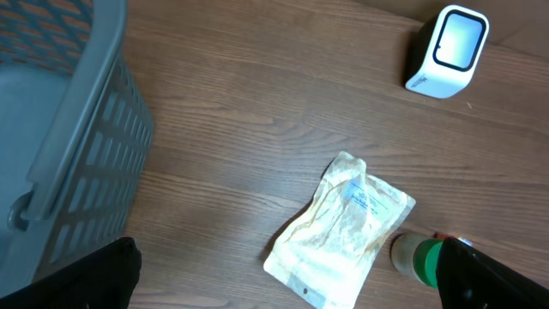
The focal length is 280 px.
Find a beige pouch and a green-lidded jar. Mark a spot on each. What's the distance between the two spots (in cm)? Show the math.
Beige pouch: at (328, 245), depth ~ 41.4 cm
Green-lidded jar: at (416, 248), depth ~ 38.6 cm
Gap across the image ~ 11.7 cm
Depth gap = 41.4 - 38.6 = 2.8 cm
Distance = sqrt(gap across the image**2 + depth gap**2) = sqrt(11.7**2 + 2.8**2) = 12.0 cm
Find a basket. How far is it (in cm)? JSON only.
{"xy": [77, 128], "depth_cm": 15.7}
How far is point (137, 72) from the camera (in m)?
0.435
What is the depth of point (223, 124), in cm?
44.3
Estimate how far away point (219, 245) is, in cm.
41.7
